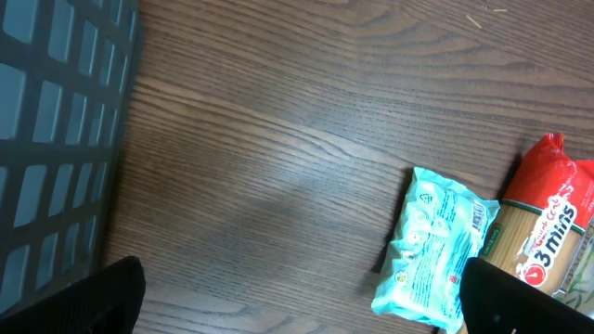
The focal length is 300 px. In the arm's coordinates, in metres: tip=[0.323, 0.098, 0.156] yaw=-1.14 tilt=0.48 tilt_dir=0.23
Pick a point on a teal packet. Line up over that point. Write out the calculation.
Teal packet: at (446, 217)
Spot straight below the gripper: (277, 208)
Gap right in the picture ≈ 0.139 m
Gap up in the picture ≈ -0.003 m
Picture right, in the arm's axes = (cos(yaw), sin(yaw)) = (cos(-1.14), sin(-1.14)) = (0.418, -0.909)
Picture up, in the arm's axes = (-sin(yaw), cos(yaw)) = (0.909, 0.418)
Move = gap right × picture right + gap up × picture up = 0.139 × (0.418, -0.909) + (-0.003) × (0.909, 0.418) = (0.055, -0.128) m
Target = tip + move = (0.323, 0.098) + (0.055, -0.128) = (0.378, -0.030) m
Length of the move = √(0.055² + (-0.128)²) = 0.139 m
Lined up to begin with (within 0.02 m)? 0.139 ≥ 0.02, so no
